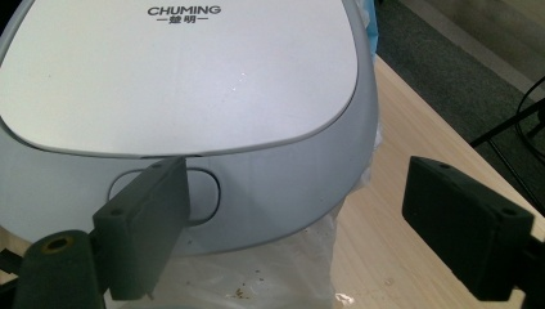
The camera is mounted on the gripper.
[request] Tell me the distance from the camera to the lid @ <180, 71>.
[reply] ~12.5 cm
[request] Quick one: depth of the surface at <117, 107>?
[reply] ~11.7 cm
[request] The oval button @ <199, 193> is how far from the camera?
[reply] ~10.4 cm
